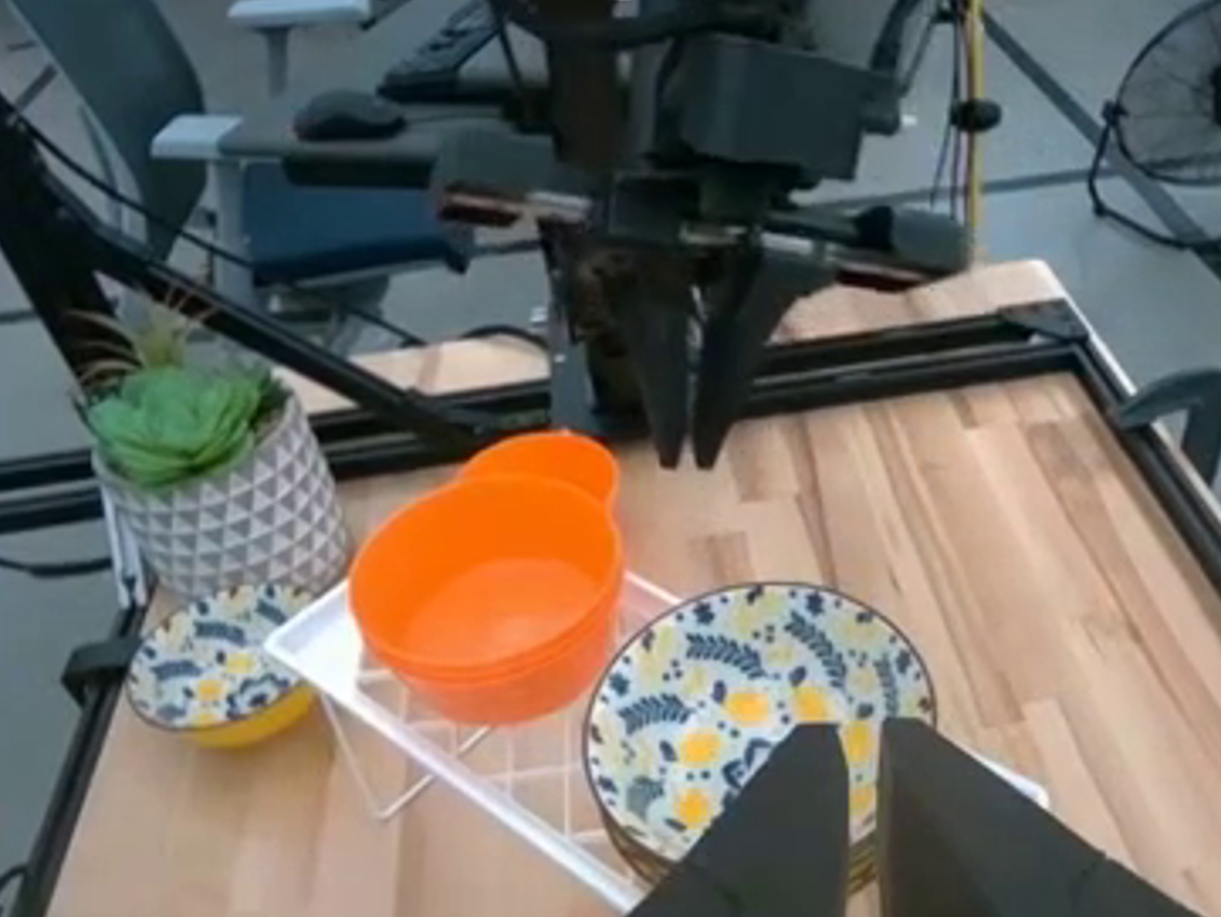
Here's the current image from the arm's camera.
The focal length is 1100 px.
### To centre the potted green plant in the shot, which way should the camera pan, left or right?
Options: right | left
left

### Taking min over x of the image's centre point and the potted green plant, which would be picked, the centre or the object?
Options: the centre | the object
the object

